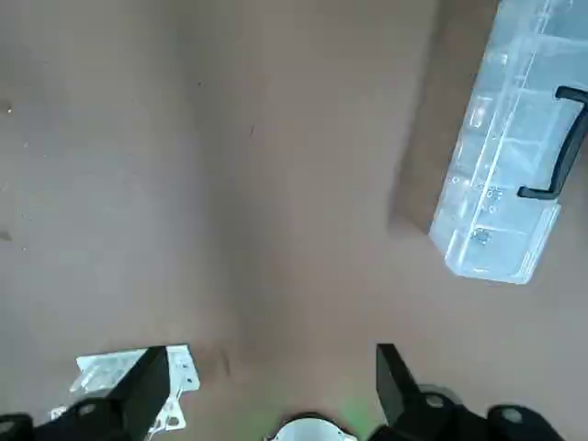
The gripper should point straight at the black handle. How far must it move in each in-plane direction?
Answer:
right 13.0 in; up 4.2 in
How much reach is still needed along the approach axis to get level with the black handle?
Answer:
10.8 in
